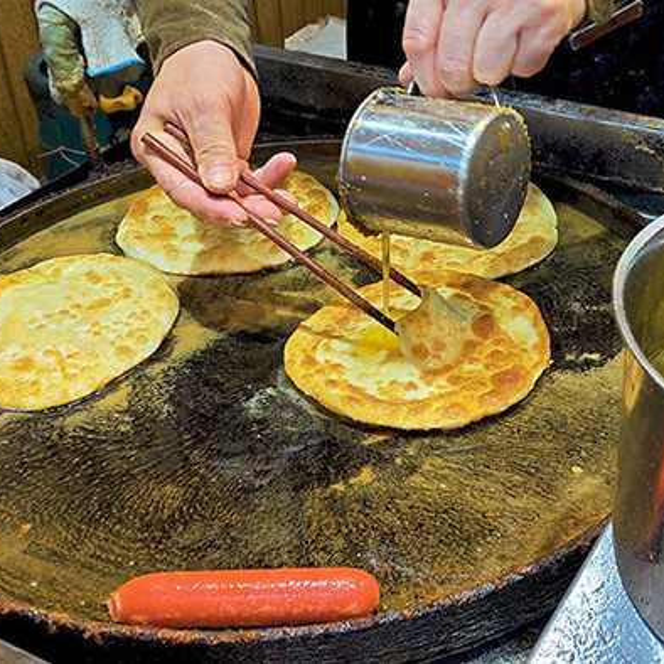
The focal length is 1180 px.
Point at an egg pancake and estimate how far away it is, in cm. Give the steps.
Position in the image: (405, 383)
Endpoints: (287, 373), (546, 346)
Span in pixels = sqrt((546 - 287)**2 + (373 - 346)**2) = 260 px
Actual span ~ 16.6 cm
Depth = focal length * actual span / span in pixels = 1180 * 16.6 / 260 = 75.3 cm
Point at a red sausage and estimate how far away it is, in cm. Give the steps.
Position in the image: (245, 599)
Endpoints: (107, 602), (380, 595)
Span in pixels = sqrt((380 - 107)**2 + (602 - 595)**2) = 273 px
Actual span ~ 13.4 cm
Depth = focal length * actual span / span in pixels = 1180 * 13.4 / 273 = 57.9 cm
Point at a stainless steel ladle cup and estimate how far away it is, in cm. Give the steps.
Position in the image: (435, 167)
Endpoints: (341, 154), (528, 181)
Span in pixels = sqrt((528 - 341)**2 + (181 - 154)**2) = 189 px
Actual span ~ 10.8 cm
Depth = focal length * actual span / span in pixels = 1180 * 10.8 / 189 = 67.4 cm
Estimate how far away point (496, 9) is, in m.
0.680
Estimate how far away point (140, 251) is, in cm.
85.3
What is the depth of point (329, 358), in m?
0.753
